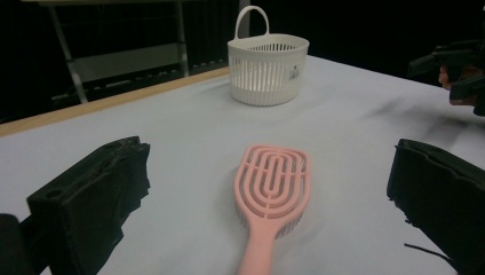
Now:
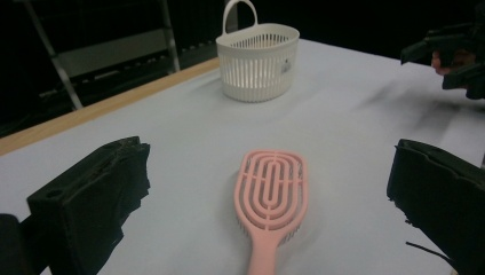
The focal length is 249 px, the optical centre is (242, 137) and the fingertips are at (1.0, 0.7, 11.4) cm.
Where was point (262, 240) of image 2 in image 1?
[260, 227]
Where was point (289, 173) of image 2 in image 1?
[292, 167]
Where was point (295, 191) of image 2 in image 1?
[297, 183]
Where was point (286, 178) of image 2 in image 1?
[289, 171]
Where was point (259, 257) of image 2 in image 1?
[256, 244]
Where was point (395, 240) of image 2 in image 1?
[395, 239]
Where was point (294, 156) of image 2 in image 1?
[298, 152]
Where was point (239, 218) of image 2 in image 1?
[238, 206]
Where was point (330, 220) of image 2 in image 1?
[331, 218]
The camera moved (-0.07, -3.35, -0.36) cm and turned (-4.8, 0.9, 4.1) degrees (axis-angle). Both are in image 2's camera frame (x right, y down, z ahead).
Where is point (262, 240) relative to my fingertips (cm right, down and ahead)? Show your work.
Same point in image 1: (260, 227)
Lens distortion: small
With the camera's turn undone = (260, 227) rotated by (4.8, -0.9, -4.1) degrees = (261, 203)
Disparity in y = 203 - 240 = -37 px
Pixels from centre = 203 - 137 = 66 px
Depth = (focal length × move down - pixels from centre × move ahead) / disparity = (249 × (-3.35) - 66 × (-0.36)) / (-37) = (-834.15 - (-23.76)) / (-37) = -810.39 / (-37) = 21.9 cm
Right of the camera = (x - centre x) × depth / focal length = (262 - 242) × 21.9 / 249 = 1.8 cm
Down from the camera = (y - centre y) × depth / focal length = (240 - 137) × 21.9 / 249 = 9.1 cm
Offset = (right, down, depth) - fingertips = (1.8, 9.1, 21.9) - (1.0, 0.7, 11.4) = (0.8, 8.4, 10.5) cm
If I closed now, would that point be between the fingertips? no
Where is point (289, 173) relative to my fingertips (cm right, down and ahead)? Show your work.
Same point in image 1: (292, 167)
Lens distortion: small
With the camera's turn undone = (292, 167) rotated by (4.8, -0.9, -4.1) degrees = (289, 142)
Disparity in y = 142 - 173 = -31 px
Pixels from centre = 142 - 137 = 5 px
Depth = (focal length × move down - pixels from centre × move ahead) / disparity = (249 × (-3.35) - 5 × (-0.36)) / (-31) = (-834.15 - (-1.8)) / (-31) = -832.35 / (-31) = 26.9 cm
Right of the camera = (x - centre x) × depth / focal length = (289 - 242) × 26.9 / 249 = 5.1 cm
Down from the camera = (y - centre y) × depth / focal length = (173 - 137) × 26.9 / 249 = 3.9 cm
Offset = (right, down, depth) - fingertips = (5.1, 3.9, 26.9) - (1.0, 0.7, 11.4) = (4.1, 3.2, 15.5) cm
If I closed now, would that point be between the fingertips? no
